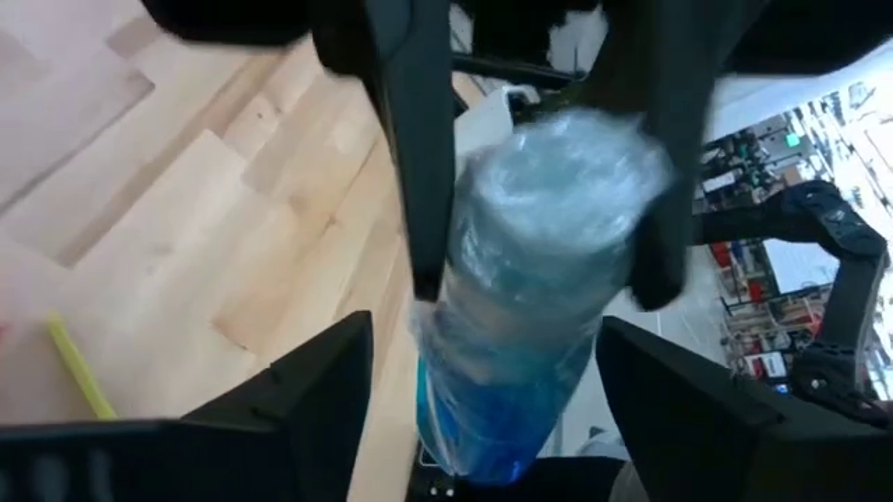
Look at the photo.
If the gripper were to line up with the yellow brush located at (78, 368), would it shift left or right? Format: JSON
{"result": "left"}

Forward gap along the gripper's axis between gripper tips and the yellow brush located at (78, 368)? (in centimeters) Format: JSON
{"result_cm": 12.7}

